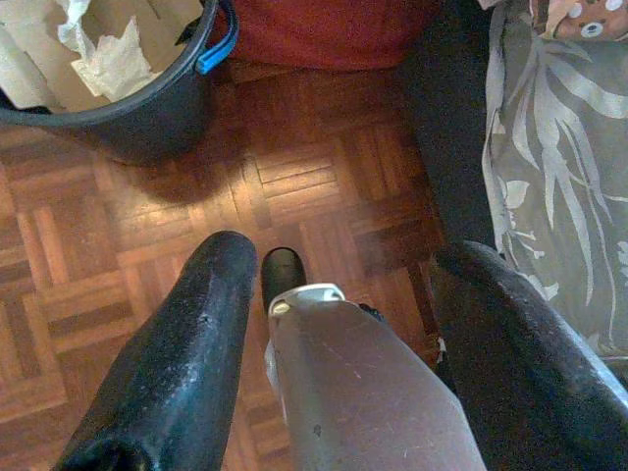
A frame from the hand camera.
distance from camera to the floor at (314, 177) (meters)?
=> 0.671 meters
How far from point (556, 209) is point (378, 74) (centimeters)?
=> 41.4 centimeters
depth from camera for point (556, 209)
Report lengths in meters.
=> 0.405 meters
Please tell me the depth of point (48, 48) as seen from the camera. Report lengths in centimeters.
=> 47.6 centimeters
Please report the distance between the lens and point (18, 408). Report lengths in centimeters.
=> 59.9 centimeters
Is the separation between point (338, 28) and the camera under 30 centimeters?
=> no
